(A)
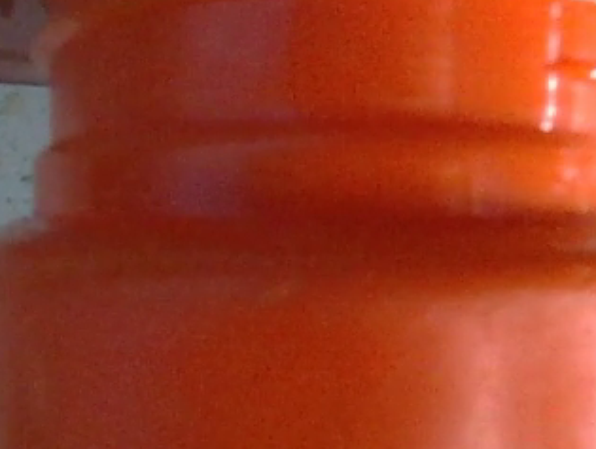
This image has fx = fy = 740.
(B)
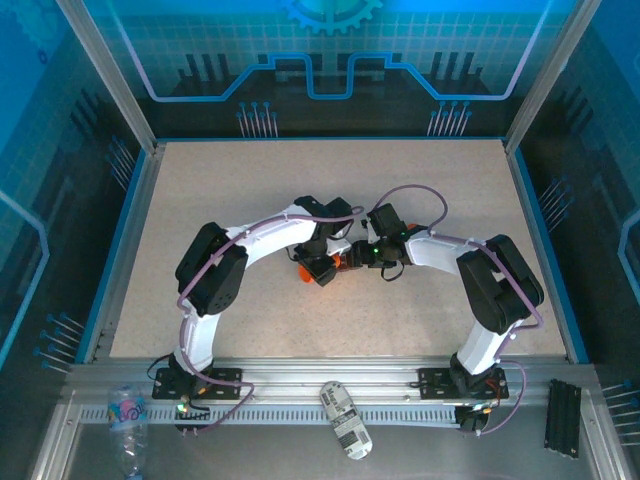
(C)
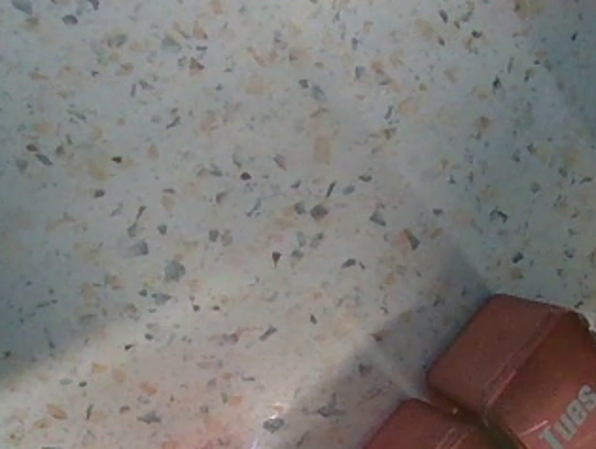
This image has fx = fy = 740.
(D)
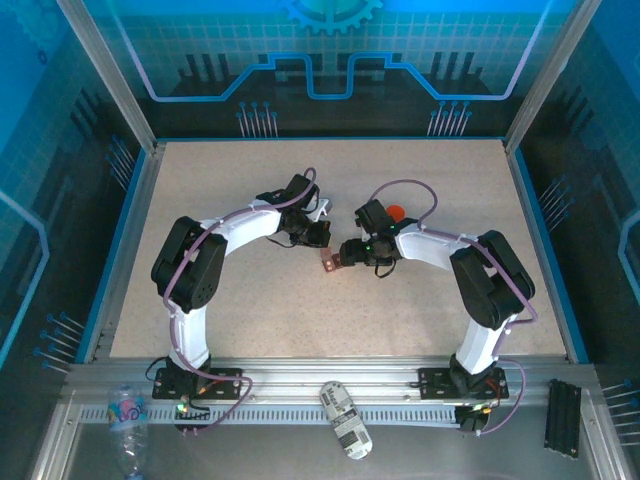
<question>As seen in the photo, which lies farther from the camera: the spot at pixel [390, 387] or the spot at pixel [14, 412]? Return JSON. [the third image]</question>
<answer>{"answer": "spot at pixel [390, 387]"}</answer>
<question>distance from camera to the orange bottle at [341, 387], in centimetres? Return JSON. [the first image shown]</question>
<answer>{"answer_cm": 4.2}</answer>
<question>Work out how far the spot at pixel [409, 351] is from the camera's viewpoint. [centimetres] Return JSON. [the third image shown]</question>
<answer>{"answer_cm": 14.8}</answer>
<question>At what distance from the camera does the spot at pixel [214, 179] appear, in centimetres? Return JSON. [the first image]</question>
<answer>{"answer_cm": 4.7}</answer>
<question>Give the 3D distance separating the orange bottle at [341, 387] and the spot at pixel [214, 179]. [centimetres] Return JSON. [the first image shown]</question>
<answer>{"answer_cm": 1.5}</answer>
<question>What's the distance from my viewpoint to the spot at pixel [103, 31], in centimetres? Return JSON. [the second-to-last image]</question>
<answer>{"answer_cm": 12.1}</answer>
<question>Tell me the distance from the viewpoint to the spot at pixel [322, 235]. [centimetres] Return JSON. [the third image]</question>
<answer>{"answer_cm": 13.9}</answer>
